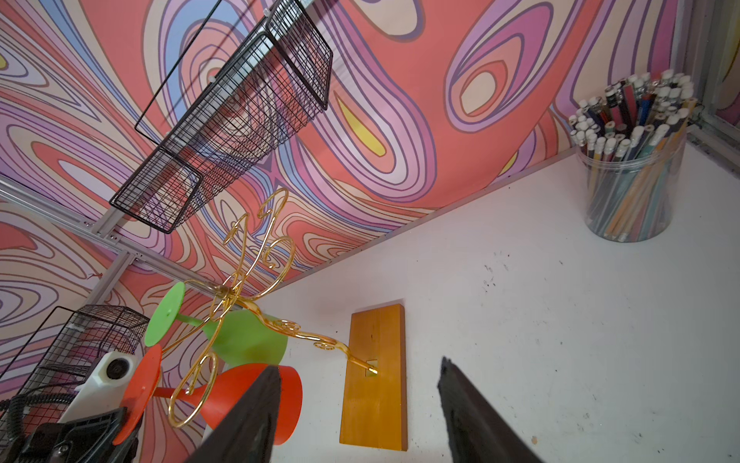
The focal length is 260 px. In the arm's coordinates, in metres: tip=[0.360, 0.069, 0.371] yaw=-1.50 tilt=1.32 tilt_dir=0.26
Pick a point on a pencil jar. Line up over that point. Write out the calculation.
Pencil jar: at (630, 188)
Going straight down, the gripper lands: below the picture
Offset right in the picture ≈ 0.213 m
Offset up in the picture ≈ 0.207 m
Picture right, in the arm's axes = (cos(yaw), sin(yaw)) = (cos(-1.50), sin(-1.50)) = (0.071, -0.997)
Picture up, in the arm's axes = (-sin(yaw), cos(yaw)) = (0.997, 0.071)
Move = offset right × picture right + offset up × picture up = 0.213 × (0.071, -0.997) + 0.207 × (0.997, 0.071) = (0.222, -0.198) m
New position = tip + move = (0.360, 0.069) + (0.222, -0.198) = (0.582, -0.129) m
Length of the move = √(0.222² + (-0.198)²) = 0.297 m
Already lined up (within 0.02 m)? 0.297 ≥ 0.02, so no
